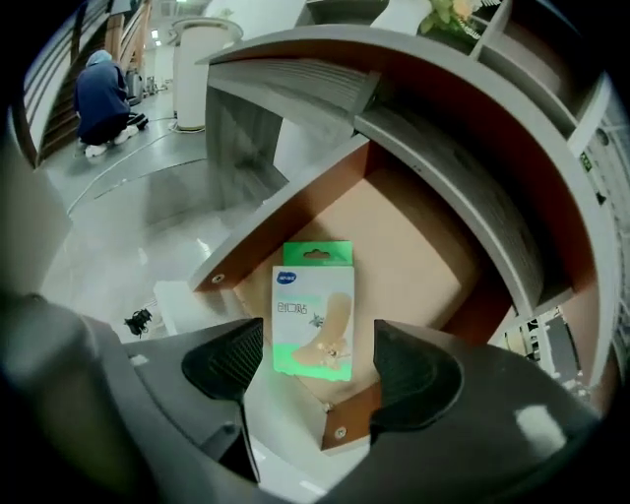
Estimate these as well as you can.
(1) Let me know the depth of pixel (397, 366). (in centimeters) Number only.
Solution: 5.5
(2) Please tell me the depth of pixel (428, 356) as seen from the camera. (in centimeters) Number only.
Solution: 3.8
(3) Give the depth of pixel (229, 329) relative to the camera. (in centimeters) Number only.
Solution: 5.8
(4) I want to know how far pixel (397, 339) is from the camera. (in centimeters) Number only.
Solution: 5.8
